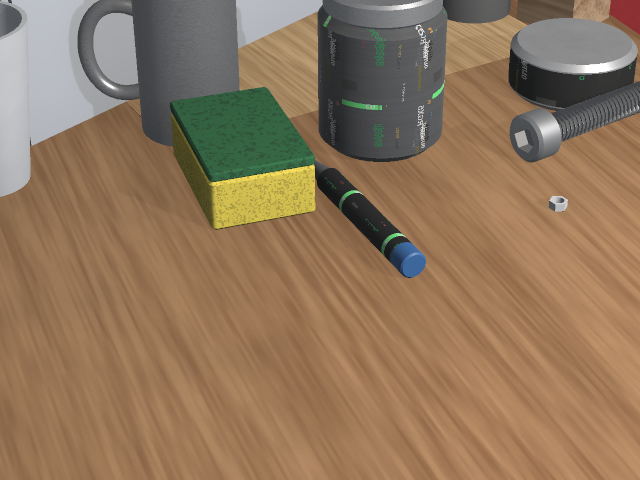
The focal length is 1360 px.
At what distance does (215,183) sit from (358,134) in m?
0.113

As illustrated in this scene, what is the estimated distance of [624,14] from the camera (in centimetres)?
282.7

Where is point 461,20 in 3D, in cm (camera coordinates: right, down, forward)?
(10.7, -16.7, 103.2)

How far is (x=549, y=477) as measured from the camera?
1.995 ft

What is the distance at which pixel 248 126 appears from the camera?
31.95 inches

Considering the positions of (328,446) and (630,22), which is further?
(630,22)

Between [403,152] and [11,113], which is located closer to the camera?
[11,113]

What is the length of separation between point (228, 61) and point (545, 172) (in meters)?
0.209

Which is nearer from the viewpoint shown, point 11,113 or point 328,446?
point 328,446

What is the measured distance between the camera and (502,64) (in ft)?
3.188

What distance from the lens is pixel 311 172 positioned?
785mm

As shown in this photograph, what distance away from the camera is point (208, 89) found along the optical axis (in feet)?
2.791

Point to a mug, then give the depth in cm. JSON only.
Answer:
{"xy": [168, 55], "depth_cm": 83.5}

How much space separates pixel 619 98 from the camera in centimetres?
87.3

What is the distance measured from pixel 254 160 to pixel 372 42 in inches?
4.03

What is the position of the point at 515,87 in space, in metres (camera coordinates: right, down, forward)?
(0.133, -0.104, 0.923)

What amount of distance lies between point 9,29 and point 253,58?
21.9 cm

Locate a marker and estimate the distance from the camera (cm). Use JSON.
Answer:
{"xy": [370, 221], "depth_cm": 76.5}

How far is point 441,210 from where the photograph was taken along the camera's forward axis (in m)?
0.803
